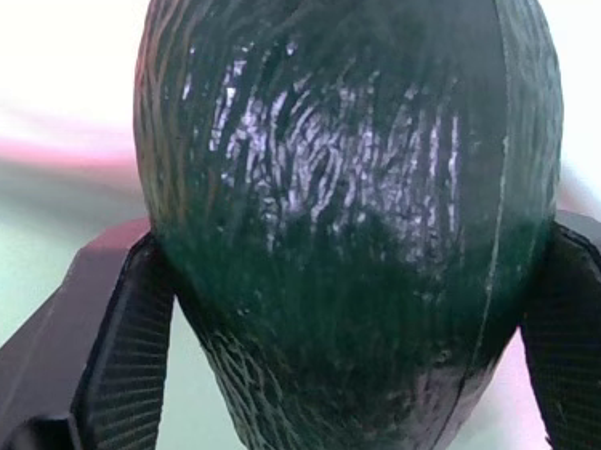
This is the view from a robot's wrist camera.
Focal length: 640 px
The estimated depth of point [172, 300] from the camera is 9 cm.
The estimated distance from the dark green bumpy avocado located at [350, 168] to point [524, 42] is 3 cm.
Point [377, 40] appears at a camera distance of 6 cm.
